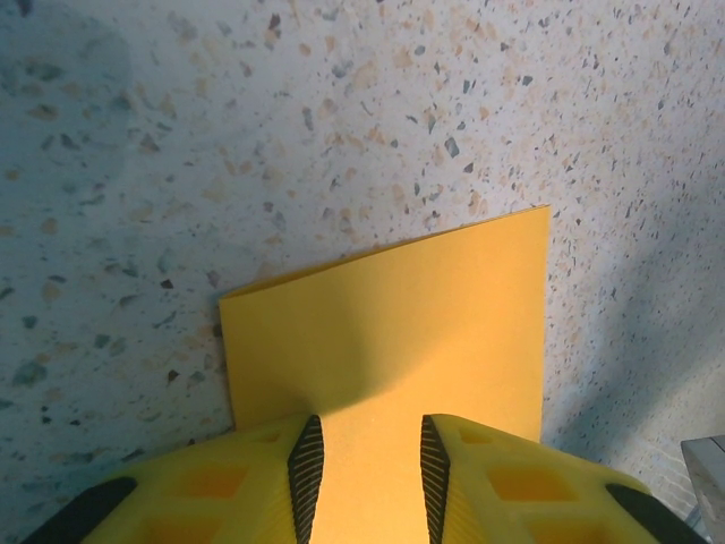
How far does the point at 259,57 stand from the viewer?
0.215 ft

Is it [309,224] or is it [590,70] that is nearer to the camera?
[309,224]

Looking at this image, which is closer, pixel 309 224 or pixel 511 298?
pixel 309 224

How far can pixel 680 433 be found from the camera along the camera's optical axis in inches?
12.09

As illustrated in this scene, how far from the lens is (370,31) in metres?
0.075

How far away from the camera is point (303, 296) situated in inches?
3.22

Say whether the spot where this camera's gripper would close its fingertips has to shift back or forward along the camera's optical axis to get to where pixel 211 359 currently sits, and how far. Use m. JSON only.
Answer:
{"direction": "back", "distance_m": 0.019}

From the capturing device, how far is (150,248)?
0.064 meters

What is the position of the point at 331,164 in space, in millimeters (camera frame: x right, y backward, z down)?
(-5, -78, -19)

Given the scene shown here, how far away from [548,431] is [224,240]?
151 mm

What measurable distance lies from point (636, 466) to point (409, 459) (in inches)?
8.62

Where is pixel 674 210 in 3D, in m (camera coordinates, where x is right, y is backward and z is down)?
(0.131, -0.183, -0.026)

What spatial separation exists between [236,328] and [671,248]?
0.652ft

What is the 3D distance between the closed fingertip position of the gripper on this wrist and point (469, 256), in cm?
4.7

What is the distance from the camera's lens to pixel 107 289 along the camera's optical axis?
0.203ft

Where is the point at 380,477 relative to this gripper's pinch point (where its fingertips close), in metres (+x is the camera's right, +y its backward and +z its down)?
(0.003, -0.018, 0.018)

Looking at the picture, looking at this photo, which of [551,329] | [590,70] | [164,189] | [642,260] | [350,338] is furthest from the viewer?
[642,260]

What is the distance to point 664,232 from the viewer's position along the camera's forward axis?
18.4cm

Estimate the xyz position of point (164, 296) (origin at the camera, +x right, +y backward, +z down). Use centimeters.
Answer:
(-3.0, -6.7, 0.4)

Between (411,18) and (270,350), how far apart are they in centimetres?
6.6

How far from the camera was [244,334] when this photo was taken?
0.077m

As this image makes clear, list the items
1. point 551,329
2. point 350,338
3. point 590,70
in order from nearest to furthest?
point 350,338
point 590,70
point 551,329

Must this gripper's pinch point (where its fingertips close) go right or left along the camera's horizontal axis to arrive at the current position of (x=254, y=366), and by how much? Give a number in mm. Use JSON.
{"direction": "left", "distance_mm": 21}

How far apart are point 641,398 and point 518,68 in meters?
0.204

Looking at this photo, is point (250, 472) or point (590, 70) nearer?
point (250, 472)

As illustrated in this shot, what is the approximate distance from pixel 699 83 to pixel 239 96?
179 mm

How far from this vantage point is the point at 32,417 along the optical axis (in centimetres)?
6.0
